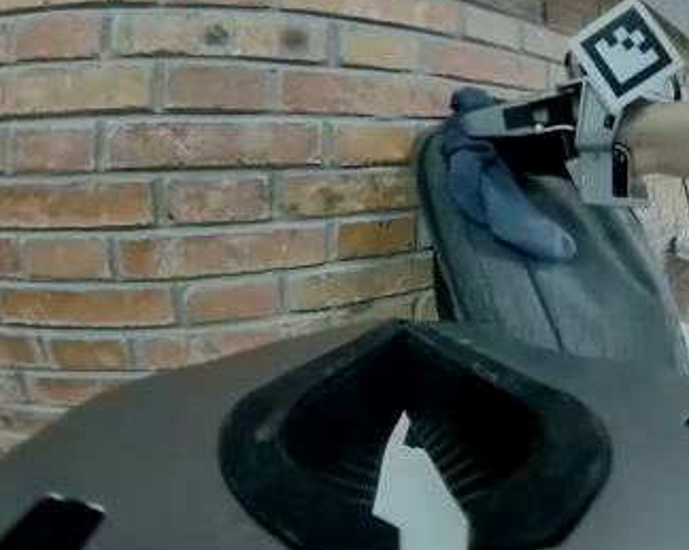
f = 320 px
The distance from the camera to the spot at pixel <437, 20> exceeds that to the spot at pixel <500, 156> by 4.7cm.
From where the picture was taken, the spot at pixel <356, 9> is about 28.1cm away.
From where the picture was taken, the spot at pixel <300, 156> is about 33.6cm away.
